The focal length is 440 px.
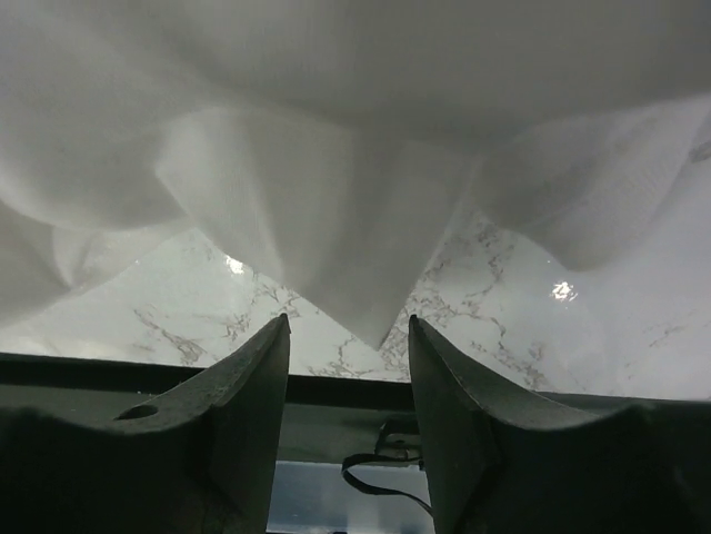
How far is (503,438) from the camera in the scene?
56 mm

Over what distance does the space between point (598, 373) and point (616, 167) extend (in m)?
0.140

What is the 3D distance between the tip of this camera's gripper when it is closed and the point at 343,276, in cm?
1.9

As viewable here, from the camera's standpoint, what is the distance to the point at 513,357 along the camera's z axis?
0.206 meters

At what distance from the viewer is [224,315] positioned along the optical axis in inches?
7.21

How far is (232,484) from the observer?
0.260ft

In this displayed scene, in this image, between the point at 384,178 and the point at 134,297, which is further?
the point at 134,297

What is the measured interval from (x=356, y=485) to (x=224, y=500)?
247mm

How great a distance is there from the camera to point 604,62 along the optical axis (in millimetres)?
94

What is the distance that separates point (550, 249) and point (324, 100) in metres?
0.089

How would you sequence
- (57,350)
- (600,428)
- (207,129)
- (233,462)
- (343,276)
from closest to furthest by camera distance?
1. (600,428)
2. (233,462)
3. (207,129)
4. (343,276)
5. (57,350)

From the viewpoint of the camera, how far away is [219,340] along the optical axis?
20.2cm

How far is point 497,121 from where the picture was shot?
108mm

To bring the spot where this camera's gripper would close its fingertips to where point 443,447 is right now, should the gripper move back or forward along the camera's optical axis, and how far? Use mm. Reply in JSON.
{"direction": "back", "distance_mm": 57}

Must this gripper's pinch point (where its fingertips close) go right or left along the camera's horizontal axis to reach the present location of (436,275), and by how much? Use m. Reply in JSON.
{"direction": "right", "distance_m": 0.032}

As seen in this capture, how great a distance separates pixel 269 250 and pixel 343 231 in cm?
2.6

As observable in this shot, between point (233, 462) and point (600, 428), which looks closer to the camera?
point (600, 428)

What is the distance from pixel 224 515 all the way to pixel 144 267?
0.107m

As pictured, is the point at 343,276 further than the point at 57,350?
No

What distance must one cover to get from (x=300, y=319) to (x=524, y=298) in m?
0.091

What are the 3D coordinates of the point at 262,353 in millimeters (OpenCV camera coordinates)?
(-23, 21, 110)

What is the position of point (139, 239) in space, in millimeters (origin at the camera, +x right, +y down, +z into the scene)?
(-72, -10, 146)

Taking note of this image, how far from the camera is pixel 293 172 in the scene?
12.1cm

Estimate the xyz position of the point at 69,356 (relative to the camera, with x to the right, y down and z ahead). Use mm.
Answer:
(-145, 45, 219)

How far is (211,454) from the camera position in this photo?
2.68 inches

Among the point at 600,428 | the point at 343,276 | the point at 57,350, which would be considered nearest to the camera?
the point at 600,428

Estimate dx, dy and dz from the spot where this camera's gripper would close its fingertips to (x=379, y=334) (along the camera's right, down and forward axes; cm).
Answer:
(1.3, 0.8, 4.3)
